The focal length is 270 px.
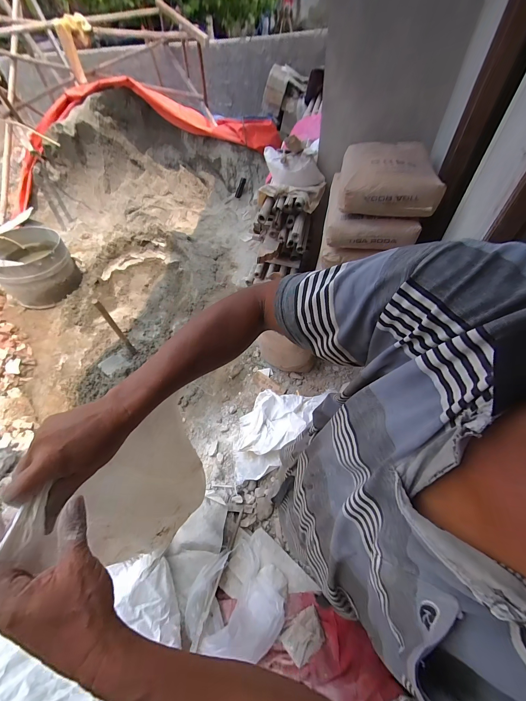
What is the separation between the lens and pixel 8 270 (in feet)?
6.435

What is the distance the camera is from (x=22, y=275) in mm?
2023

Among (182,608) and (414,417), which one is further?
(182,608)

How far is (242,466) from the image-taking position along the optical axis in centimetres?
131.5

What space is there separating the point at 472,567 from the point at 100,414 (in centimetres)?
35.5

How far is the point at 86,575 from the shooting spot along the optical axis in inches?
9.55

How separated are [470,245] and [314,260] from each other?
6.210 ft

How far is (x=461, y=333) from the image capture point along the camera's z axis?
0.712 feet

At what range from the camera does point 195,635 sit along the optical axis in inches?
34.32

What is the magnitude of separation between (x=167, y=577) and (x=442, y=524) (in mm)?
1068

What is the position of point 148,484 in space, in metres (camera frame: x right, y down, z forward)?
(-0.200, 0.234, 0.470)

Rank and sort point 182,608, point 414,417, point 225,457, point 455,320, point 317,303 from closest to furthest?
point 455,320, point 414,417, point 317,303, point 182,608, point 225,457

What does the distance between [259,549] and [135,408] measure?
107.0 cm

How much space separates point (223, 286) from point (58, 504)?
6.837 ft

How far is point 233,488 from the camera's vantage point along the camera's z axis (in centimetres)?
128.8

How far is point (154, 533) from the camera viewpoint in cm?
65.2

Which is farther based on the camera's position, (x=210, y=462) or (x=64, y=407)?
(x=64, y=407)

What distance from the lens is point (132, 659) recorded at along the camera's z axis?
22.5 centimetres

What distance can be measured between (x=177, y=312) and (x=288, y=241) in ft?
3.440

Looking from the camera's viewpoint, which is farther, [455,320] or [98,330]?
[98,330]

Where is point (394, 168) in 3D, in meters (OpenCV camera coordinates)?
(0.499, -0.690, 1.026)

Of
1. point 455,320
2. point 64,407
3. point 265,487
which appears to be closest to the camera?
point 455,320

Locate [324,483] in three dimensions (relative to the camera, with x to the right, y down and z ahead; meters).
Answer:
(0.090, 0.195, 0.397)
